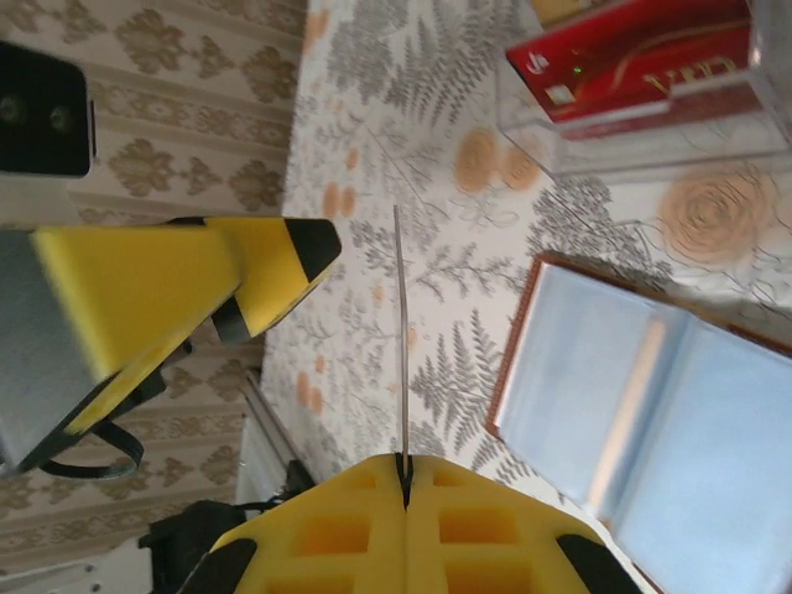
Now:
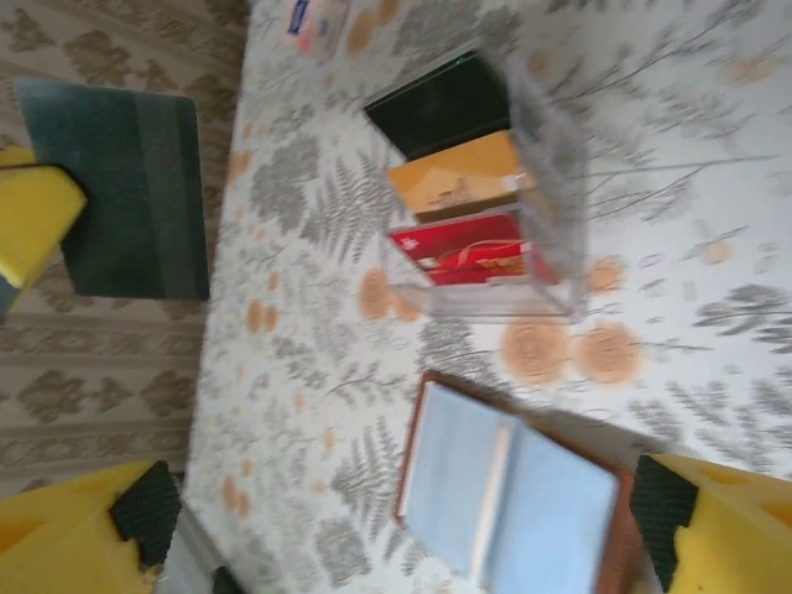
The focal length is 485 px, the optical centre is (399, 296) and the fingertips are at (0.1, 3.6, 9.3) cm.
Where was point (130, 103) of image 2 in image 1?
out of view
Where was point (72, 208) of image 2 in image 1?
out of view
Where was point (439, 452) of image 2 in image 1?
[555, 352]
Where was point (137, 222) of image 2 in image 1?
out of view
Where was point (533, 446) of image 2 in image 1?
[708, 345]
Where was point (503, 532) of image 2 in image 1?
[643, 458]
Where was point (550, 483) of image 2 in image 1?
[736, 397]
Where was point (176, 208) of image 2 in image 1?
out of view
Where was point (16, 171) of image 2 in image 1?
out of view
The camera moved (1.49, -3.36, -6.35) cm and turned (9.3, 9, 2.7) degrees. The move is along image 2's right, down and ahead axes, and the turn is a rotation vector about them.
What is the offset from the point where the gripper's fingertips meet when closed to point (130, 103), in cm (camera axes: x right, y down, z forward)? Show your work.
Match in image 1: out of view, so can't triangulate
Depth ≈ 15.5 cm
Right of the camera ≈ -8.7 cm
Down from the camera ≈ -6.3 cm
From the fingertips = (right, down, depth) − fingertips = (-8.7, -6.3, 15.5) − (0.1, 3.6, 9.3) = (-8.8, -9.9, 6.2) cm
Between the fingers? no
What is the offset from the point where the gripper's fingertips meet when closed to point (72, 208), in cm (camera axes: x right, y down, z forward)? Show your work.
Match in image 1: out of view, so can't triangulate
Depth ≈ 16.7 cm
Right of the camera ≈ -11.4 cm
Down from the camera ≈ -3.1 cm
From the fingertips = (right, down, depth) − fingertips = (-11.4, -3.1, 16.7) − (0.1, 3.6, 9.3) = (-11.5, -6.7, 7.4) cm
Between the fingers? no
